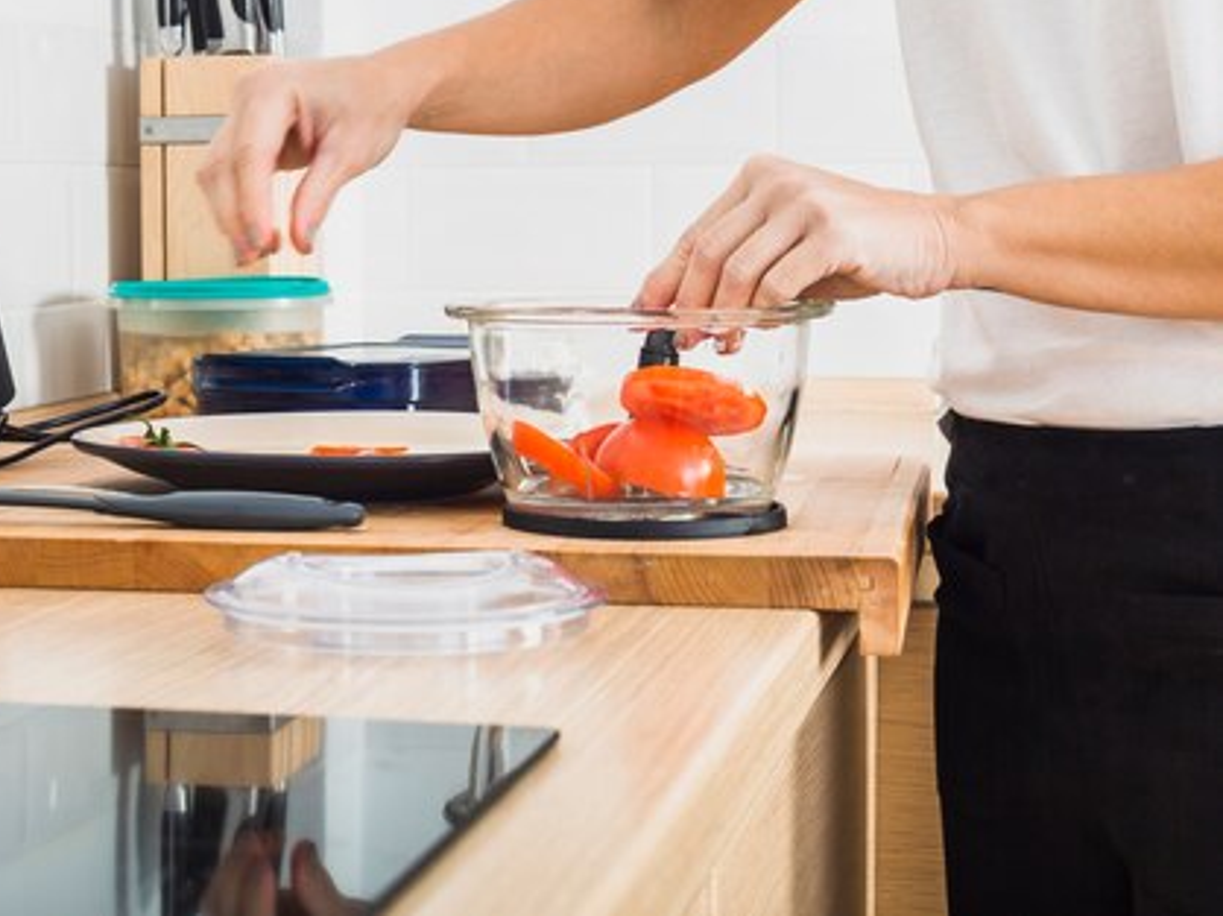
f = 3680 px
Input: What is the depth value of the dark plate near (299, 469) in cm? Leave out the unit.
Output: 180
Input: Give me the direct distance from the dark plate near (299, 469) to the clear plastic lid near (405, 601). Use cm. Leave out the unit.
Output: 30
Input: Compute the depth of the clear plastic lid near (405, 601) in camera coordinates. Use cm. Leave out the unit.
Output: 151
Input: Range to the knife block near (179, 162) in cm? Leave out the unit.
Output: 258
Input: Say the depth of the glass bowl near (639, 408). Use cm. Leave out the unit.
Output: 170
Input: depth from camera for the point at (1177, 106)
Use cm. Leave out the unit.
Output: 175
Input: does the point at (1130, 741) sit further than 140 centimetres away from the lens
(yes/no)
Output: yes
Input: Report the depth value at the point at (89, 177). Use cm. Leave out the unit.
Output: 257
